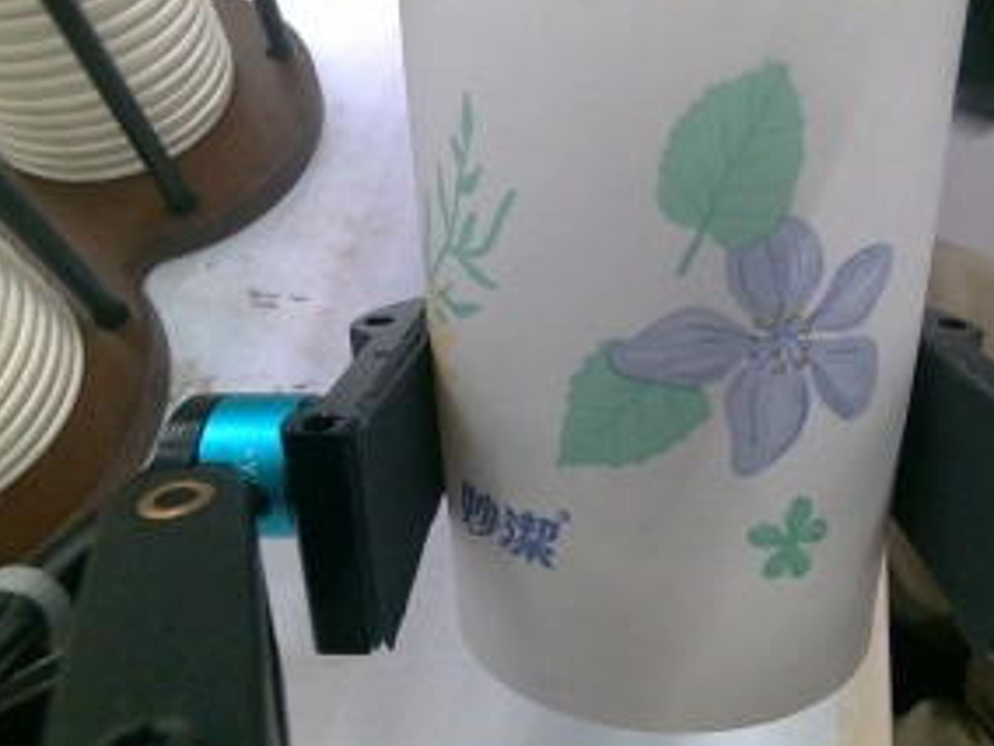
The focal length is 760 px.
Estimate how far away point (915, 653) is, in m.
0.34
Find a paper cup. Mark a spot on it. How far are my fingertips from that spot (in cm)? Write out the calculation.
Where the fingertips would meet: pixel (653, 397), depth: about 11.4 cm
Paper cup: pixel (684, 78), depth: about 6.6 cm
Ahead = object depth - fingertip depth = 6.6 - 11.4 = -4.8 cm
Right of the fingertips: about -0.1 cm
Down from the fingertips: about -3.1 cm
Total distance = sqrt(ahead^2 + right^2 + down^2) = sqrt((-4.8)^2 + (-0.1)^2 + (-3.1)^2) = 5.7 cm
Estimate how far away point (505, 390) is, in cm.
8.1
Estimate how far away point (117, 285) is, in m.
0.20
